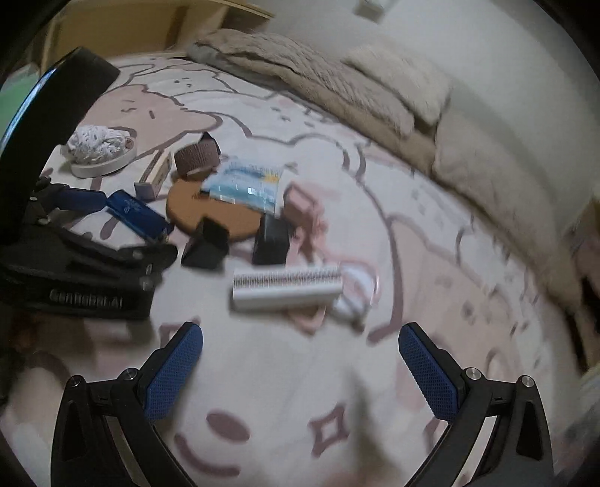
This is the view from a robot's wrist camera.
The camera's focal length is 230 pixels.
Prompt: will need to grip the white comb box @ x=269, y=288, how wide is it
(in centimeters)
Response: Roughly 2.5 centimeters.

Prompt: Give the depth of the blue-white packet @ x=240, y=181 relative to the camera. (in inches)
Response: Roughly 7.8 inches.

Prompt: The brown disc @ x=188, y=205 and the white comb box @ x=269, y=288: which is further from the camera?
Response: The brown disc.

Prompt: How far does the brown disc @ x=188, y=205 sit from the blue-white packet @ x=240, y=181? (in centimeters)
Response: Roughly 5.4 centimeters.

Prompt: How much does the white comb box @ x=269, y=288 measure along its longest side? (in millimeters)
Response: Roughly 64 millimeters.

